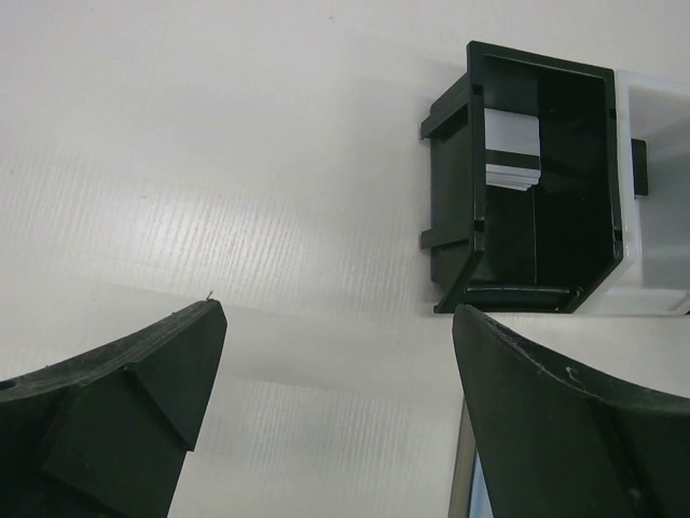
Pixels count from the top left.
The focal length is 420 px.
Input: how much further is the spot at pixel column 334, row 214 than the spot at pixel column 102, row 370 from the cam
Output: approx. 24.0 cm
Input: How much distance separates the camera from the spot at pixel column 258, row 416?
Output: approx. 29.7 cm
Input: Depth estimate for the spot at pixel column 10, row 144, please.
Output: approx. 27.2 cm
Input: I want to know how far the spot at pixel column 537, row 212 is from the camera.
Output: approx. 36.1 cm
